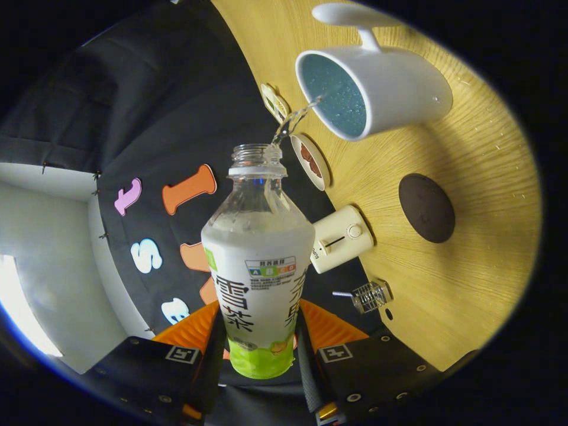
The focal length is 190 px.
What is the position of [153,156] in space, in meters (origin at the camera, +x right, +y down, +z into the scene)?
(-0.715, -0.377, 0.864)

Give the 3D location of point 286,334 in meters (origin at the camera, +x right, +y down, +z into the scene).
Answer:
(0.004, 0.086, 0.098)

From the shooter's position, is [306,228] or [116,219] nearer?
[306,228]

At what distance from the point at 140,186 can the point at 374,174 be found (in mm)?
1118

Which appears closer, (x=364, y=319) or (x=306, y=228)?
(x=306, y=228)

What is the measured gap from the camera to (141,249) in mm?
841

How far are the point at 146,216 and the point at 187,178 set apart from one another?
349mm

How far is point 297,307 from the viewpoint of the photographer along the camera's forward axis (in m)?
0.104

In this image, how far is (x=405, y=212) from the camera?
0.823 ft

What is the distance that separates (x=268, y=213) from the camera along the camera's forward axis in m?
0.085

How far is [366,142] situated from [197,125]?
2.920ft

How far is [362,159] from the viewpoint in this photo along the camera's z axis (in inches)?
11.89

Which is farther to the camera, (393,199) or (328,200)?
(328,200)

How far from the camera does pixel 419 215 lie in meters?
0.218

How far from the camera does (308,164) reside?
26.30 inches

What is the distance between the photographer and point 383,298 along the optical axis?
1.421ft

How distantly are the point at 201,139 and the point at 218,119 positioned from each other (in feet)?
0.462

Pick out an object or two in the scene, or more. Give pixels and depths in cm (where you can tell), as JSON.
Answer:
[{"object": "white cup", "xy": [380, 94], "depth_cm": 7.1}, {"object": "coaster", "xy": [426, 207], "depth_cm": 19.4}, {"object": "bottle", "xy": [258, 266], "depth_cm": 7.7}, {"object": "worktop", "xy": [474, 248]}]
